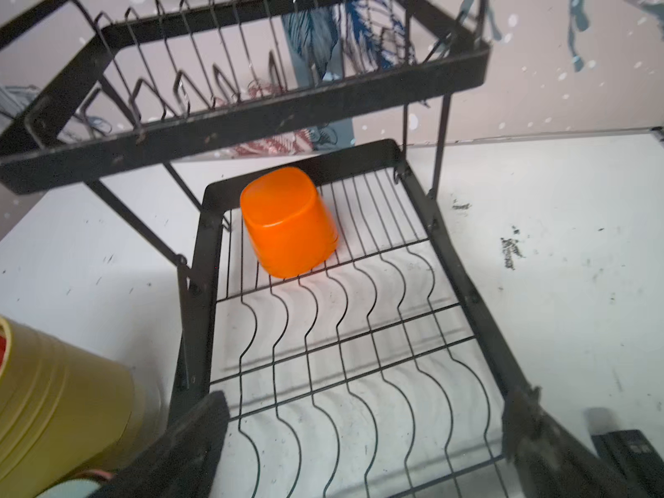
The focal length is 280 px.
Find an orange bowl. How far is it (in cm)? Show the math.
Location: (288, 225)
Edges: (264, 175), (311, 269)
Size in pixels = √((311 − 264)² + (269 − 175)²) = 105 px
True size ≈ 11.9 cm
Distance = focal length × true size ÷ size in pixels = 280 × 11.9 ÷ 105 = 31.7 cm
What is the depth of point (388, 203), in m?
0.416
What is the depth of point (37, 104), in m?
0.166
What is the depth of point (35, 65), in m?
0.476
